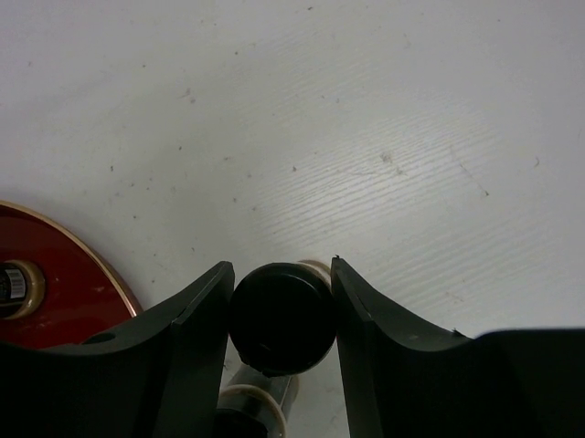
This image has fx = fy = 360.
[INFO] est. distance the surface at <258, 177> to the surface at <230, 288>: 4.7 inches
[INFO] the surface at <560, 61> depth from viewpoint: 9.1 inches
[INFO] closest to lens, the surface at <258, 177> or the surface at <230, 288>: the surface at <230, 288>
